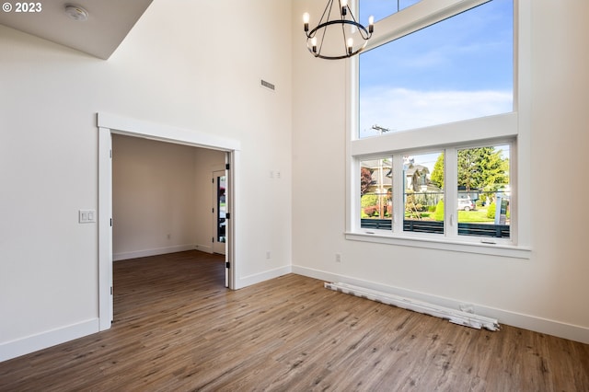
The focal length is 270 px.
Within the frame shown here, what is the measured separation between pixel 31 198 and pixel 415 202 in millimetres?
4583

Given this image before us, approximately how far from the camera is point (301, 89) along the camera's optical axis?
5270 mm

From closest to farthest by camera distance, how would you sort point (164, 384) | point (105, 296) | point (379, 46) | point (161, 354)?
1. point (164, 384)
2. point (161, 354)
3. point (105, 296)
4. point (379, 46)

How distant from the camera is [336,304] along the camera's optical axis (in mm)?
3797

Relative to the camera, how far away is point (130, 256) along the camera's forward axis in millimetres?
6582

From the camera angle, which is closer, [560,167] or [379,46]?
[560,167]

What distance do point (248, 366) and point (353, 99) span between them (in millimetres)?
4100

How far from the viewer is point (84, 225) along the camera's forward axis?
2.91 meters

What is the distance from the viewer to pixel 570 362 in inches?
96.0

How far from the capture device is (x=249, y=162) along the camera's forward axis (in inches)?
182

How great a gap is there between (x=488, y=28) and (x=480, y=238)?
8.91 feet

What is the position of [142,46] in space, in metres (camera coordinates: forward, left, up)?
(3.37, 1.89, 1.86)

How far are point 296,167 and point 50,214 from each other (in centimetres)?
368

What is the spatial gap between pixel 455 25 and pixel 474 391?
4.31 meters

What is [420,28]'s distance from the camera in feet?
13.3

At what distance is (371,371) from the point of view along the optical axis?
7.61ft

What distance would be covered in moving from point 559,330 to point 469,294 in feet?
2.72

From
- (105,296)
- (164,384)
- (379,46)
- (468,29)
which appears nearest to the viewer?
(164,384)

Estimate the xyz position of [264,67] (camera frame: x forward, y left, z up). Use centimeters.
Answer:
(488, 54, 231)

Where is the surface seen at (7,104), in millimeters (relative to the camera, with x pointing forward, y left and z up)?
(2488, 2630, 840)

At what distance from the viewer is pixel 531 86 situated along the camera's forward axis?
3.07 m

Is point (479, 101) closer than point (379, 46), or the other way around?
point (479, 101)

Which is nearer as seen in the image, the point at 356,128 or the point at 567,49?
the point at 567,49
